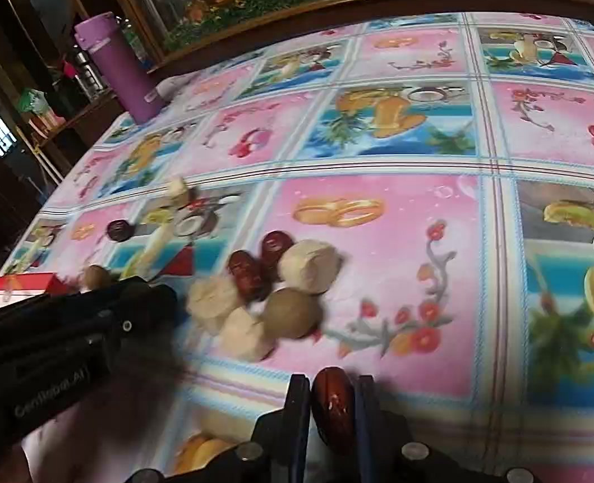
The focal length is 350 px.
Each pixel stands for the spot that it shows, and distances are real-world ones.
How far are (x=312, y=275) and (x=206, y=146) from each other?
22.9cm

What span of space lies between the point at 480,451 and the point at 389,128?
0.706ft

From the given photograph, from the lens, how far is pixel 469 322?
125 millimetres

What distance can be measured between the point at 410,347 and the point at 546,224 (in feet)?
0.318

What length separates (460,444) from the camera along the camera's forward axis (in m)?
0.095

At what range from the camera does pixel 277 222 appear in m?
0.207

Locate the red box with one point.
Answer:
[13,289]

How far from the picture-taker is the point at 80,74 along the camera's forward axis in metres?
1.415

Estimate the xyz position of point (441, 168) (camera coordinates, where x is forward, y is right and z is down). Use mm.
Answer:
(192, 85, -46)

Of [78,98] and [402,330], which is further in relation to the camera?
[78,98]

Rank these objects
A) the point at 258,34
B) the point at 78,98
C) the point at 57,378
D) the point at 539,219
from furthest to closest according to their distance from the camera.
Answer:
1. the point at 78,98
2. the point at 258,34
3. the point at 539,219
4. the point at 57,378

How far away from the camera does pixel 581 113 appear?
7.50 inches

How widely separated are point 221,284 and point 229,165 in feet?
0.464

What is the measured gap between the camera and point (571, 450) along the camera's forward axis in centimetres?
7.5

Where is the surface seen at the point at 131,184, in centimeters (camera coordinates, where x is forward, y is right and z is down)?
(34.6, -18.1, -6.7)

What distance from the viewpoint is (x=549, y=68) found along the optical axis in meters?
0.249

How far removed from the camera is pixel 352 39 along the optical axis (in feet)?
1.317

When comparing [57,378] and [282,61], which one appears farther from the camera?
[282,61]

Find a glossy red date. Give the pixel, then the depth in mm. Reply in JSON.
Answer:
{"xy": [334, 413], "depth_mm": 104}
